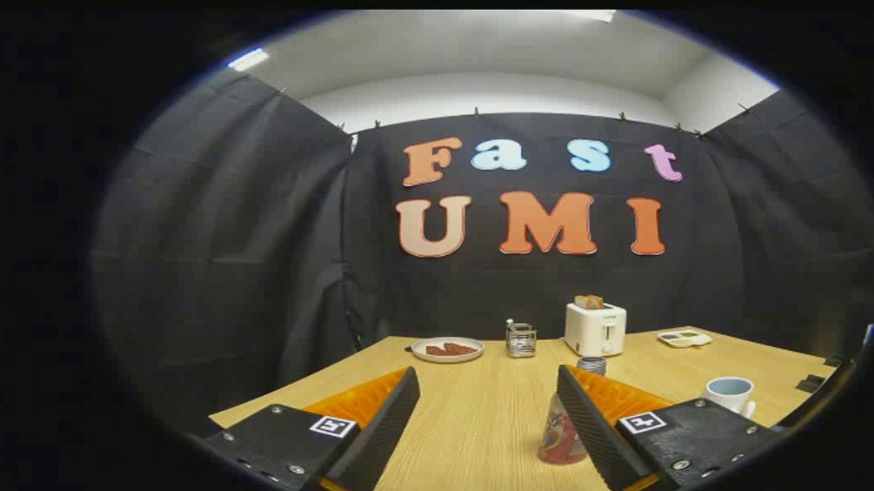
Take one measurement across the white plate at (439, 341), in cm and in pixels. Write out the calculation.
Real size ~ 21.1 cm
Edges: (411, 349), (484, 349)
Apparent size = 484 - 411 = 73 px
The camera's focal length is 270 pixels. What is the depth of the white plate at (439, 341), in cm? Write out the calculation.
Depth = focal length * real size / apparent size = 270 * 21.1 / 73 = 78.0 cm
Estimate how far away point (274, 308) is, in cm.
69.3
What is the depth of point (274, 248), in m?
0.70
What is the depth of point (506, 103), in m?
1.15
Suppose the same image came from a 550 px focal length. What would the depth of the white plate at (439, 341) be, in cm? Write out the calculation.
Depth = focal length * real size / apparent size = 550 * 21.1 / 73 = 159.0 cm
